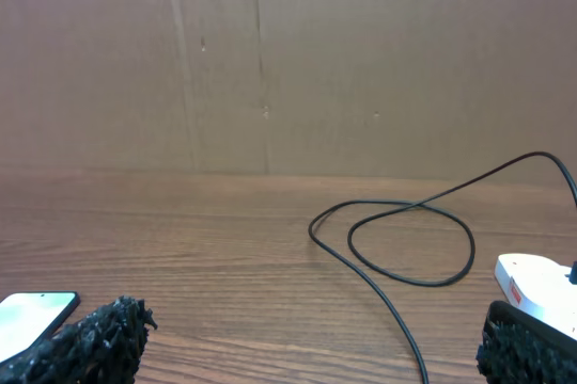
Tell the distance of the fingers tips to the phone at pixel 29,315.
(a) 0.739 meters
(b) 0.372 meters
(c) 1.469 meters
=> (b) 0.372 meters
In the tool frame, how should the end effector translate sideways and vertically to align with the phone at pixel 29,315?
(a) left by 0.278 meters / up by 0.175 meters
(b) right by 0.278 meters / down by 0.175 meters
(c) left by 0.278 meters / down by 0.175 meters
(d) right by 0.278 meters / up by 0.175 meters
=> (c) left by 0.278 meters / down by 0.175 meters
